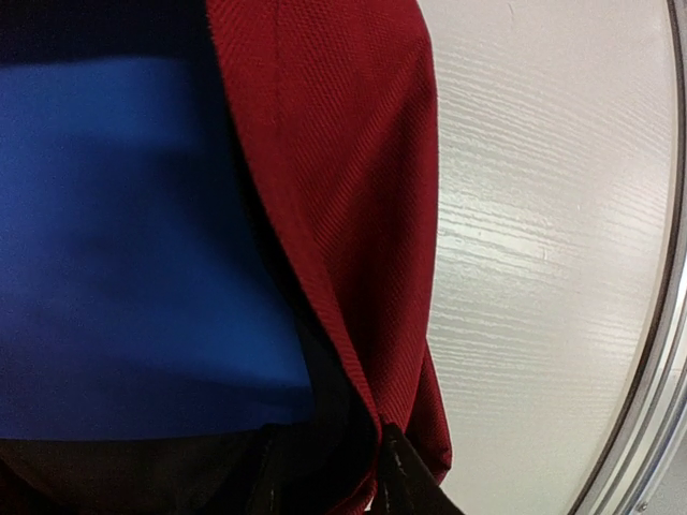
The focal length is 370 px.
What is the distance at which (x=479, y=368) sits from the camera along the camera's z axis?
0.161 metres

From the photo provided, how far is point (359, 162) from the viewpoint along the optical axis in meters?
0.142

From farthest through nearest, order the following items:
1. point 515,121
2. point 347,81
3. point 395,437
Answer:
point 515,121 → point 347,81 → point 395,437

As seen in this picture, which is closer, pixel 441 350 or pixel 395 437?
pixel 395 437

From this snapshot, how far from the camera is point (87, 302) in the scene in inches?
5.70

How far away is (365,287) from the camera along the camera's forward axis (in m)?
0.148

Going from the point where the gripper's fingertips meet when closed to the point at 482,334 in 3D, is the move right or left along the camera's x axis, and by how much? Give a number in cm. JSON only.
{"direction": "right", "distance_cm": 6.9}

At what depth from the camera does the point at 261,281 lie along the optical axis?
15.1 cm

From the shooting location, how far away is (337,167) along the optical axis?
139mm

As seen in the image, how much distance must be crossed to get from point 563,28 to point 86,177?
10.11 inches

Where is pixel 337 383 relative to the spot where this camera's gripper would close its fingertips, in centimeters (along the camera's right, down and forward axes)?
(0.1, 0.6, 5.8)

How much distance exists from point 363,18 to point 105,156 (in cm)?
12.6

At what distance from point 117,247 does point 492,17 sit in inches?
8.28

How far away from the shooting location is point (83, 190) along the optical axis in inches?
5.51

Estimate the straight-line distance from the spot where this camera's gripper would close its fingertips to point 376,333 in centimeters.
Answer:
5.6

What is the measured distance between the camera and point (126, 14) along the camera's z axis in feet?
0.431

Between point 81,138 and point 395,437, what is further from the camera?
point 81,138

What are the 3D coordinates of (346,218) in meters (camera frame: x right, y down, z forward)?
(0.005, -0.013, 0.144)

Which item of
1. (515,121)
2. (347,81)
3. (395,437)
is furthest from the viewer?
(515,121)

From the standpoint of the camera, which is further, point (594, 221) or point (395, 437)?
point (594, 221)

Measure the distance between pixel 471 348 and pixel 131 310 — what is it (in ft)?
0.519

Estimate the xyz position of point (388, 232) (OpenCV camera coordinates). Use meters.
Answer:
(0.022, -0.007, 0.147)

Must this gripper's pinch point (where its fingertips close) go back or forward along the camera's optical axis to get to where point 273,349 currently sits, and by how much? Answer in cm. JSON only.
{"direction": "forward", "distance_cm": 6.0}

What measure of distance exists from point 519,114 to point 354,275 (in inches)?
4.31

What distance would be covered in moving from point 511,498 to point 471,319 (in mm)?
133

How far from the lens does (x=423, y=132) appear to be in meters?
0.146

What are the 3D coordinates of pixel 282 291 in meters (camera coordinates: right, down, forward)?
(-0.021, 0.017, 0.150)
